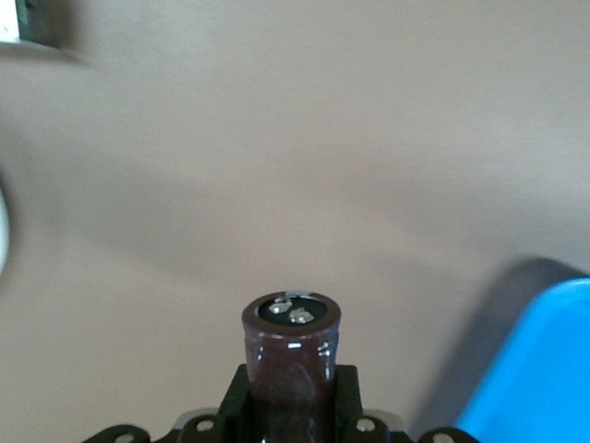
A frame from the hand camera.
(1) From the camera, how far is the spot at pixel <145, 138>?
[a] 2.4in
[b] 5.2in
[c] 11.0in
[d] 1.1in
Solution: [c] 11.0in
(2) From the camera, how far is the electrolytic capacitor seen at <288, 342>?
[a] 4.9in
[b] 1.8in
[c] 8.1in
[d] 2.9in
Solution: [a] 4.9in
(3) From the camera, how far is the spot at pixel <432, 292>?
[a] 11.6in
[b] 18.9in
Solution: [a] 11.6in
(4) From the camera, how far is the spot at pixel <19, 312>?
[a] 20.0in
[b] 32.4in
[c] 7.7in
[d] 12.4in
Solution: [d] 12.4in
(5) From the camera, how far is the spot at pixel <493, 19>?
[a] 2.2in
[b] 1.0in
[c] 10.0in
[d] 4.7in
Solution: [c] 10.0in
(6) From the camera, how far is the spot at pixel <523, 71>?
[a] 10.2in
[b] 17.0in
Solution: [a] 10.2in
